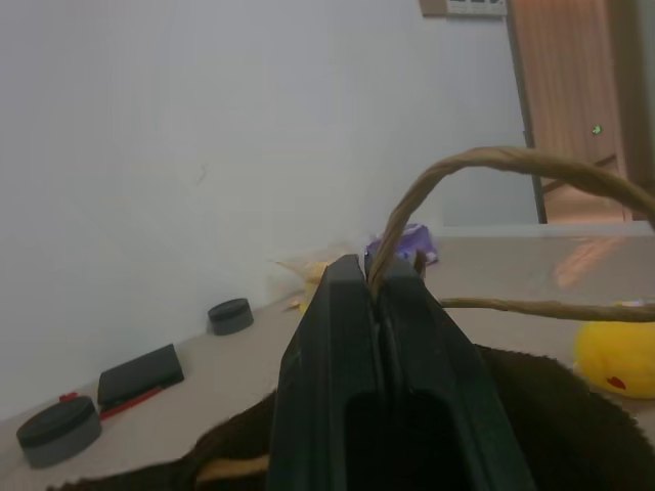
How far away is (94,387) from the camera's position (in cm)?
55.2

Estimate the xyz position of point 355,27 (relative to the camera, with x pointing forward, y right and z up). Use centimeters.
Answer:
(82.6, 5.8, 45.1)

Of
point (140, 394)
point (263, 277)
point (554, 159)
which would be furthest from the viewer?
point (263, 277)

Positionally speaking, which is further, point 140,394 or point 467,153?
point 140,394

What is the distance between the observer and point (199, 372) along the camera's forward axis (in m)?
0.517

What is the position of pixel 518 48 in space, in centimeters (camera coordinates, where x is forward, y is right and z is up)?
(110.7, 53.0, 54.8)

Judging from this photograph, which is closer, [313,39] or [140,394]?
[140,394]

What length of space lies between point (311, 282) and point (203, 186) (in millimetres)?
240

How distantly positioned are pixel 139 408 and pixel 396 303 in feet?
1.610

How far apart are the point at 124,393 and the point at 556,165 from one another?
0.536m

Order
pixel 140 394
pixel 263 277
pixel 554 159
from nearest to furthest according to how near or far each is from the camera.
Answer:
pixel 554 159 → pixel 140 394 → pixel 263 277

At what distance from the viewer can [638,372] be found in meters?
0.257

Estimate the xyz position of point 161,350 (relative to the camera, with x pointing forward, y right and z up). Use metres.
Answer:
(0.576, -0.238, -0.151)

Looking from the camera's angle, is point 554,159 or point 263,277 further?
point 263,277

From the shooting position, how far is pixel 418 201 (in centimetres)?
7.3

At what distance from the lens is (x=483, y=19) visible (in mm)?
1037

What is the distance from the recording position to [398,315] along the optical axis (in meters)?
0.067

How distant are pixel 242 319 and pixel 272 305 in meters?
0.094

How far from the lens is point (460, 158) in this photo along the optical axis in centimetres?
6.7

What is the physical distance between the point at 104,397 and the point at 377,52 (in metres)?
0.795

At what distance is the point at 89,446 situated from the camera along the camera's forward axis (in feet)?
1.352

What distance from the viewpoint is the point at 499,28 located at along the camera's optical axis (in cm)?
107.8

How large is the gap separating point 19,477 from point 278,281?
1.424 feet
